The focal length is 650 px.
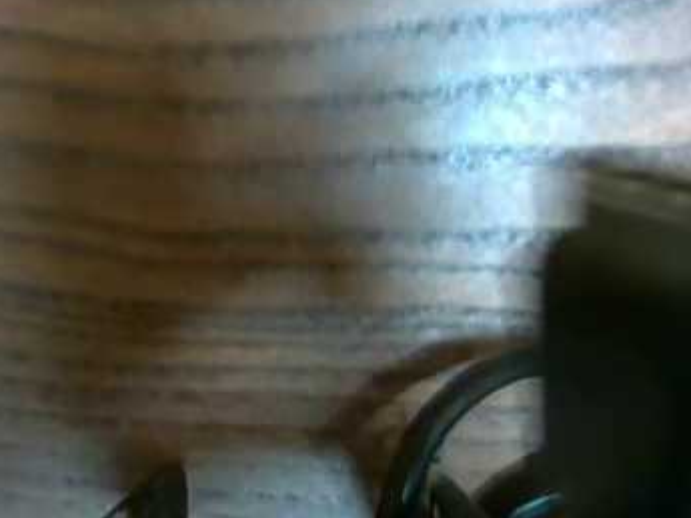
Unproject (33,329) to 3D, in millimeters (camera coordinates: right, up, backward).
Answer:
(-46, -10, -93)

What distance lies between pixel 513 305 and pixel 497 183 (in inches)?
0.74

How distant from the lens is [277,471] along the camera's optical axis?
0.101m

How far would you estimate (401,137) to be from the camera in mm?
95

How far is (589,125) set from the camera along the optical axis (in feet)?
0.320

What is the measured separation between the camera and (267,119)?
0.092 m

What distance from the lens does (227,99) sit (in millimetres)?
91

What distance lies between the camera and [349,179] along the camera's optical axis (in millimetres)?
95

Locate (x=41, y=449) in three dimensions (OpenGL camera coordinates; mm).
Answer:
(-47, -29, -96)

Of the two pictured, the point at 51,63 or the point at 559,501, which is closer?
the point at 51,63

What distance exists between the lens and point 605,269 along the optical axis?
10.2 centimetres

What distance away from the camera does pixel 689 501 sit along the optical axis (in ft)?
0.360

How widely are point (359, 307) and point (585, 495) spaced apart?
5.1 centimetres

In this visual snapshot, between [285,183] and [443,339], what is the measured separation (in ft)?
0.111

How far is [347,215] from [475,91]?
1.00 inches

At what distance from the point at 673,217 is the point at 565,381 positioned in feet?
0.098

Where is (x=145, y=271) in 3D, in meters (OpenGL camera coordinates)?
(-0.029, -0.002, -0.093)

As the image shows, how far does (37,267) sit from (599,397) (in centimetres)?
8.9

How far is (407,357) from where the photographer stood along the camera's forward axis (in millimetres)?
100
